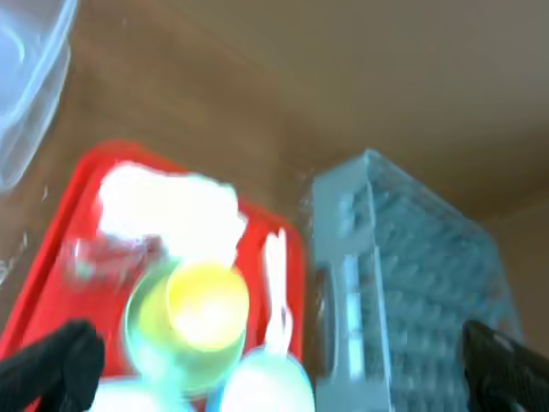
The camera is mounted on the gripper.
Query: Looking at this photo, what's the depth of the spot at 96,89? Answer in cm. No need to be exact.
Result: 42 cm
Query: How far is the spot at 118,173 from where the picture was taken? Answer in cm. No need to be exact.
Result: 40 cm
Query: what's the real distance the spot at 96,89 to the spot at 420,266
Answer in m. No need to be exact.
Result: 0.58 m
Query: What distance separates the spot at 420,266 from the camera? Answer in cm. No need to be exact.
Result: 66 cm
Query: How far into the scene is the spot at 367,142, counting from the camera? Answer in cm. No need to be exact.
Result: 76 cm
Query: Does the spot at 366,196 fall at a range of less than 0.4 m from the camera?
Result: no
